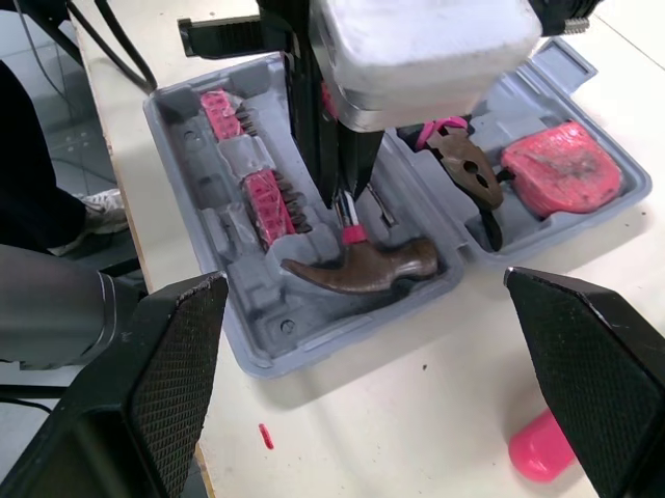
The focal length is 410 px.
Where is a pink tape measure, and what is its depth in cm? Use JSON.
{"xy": [561, 167], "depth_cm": 22.9}
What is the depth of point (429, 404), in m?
0.190
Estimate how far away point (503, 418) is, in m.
0.186
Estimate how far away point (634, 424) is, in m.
0.061
